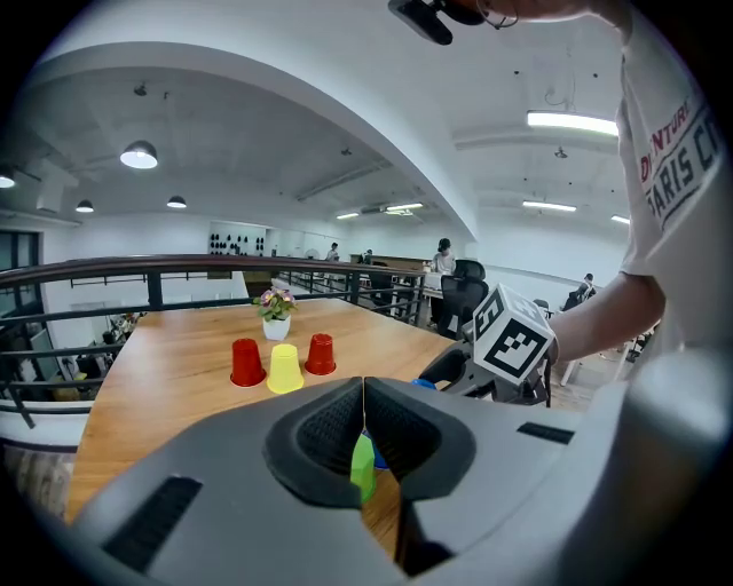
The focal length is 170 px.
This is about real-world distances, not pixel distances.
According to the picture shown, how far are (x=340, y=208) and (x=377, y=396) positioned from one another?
6035 millimetres

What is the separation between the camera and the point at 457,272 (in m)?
1.553

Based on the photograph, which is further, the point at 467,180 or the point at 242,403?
the point at 467,180

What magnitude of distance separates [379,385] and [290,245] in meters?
5.689

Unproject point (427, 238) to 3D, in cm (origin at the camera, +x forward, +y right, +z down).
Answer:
(501.7, 199.7, -172.5)

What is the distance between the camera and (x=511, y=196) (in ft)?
10.543

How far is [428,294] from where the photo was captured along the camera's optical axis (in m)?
2.367

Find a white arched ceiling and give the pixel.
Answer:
(288, 127)

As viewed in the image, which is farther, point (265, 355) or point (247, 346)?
point (265, 355)

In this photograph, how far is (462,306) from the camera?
59.82 inches

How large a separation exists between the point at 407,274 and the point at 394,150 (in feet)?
4.264

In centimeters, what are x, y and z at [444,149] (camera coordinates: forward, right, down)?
(210.3, 129.2, -229.6)

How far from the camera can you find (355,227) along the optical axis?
5405 mm

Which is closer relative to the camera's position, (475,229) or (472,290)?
(472,290)

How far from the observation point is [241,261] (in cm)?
74.8

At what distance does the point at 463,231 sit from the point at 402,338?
13.693 feet

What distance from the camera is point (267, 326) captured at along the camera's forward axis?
445 mm

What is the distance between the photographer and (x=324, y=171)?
11.587ft
